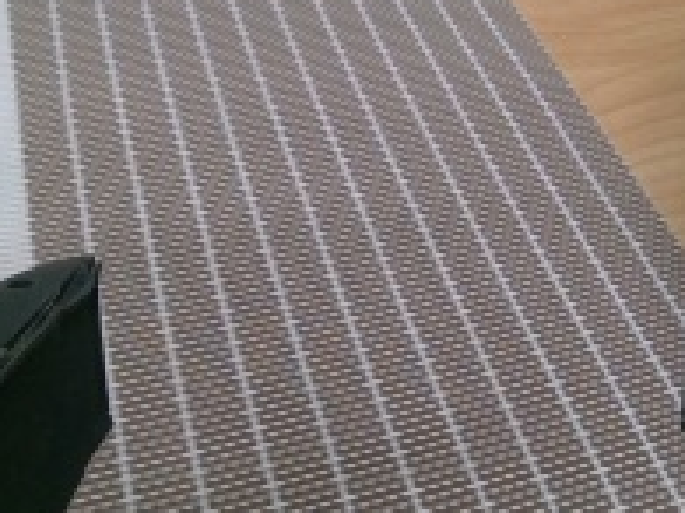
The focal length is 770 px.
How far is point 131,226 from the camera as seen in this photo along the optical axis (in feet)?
0.569

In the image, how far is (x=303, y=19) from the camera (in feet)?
0.743

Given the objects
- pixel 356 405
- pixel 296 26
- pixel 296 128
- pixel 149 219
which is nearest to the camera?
pixel 356 405

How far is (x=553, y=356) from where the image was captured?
0.551 feet

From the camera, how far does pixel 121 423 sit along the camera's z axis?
14.6 centimetres

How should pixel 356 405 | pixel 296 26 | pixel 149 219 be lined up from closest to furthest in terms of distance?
1. pixel 356 405
2. pixel 149 219
3. pixel 296 26

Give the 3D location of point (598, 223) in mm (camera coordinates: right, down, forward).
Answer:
(65, -8, 193)

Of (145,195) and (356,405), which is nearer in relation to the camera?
(356,405)

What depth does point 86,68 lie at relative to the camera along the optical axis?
0.201 meters

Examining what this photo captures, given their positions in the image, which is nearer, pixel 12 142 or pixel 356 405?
pixel 356 405

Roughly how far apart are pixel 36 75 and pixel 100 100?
0.019 m

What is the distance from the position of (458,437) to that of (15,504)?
3.88 inches

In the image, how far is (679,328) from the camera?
0.177m

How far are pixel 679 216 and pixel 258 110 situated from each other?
0.113m

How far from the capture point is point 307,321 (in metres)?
0.165

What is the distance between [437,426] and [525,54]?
0.415 feet

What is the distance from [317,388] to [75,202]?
7.2cm

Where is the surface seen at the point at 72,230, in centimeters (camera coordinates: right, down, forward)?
(-6.1, -0.6, 17.1)

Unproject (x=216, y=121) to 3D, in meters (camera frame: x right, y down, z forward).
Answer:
(-0.033, -0.035, 0.197)

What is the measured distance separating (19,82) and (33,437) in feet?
0.474

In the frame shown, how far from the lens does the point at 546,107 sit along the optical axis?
0.218 metres

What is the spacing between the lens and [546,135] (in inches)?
8.28

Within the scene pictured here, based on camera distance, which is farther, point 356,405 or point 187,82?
point 187,82
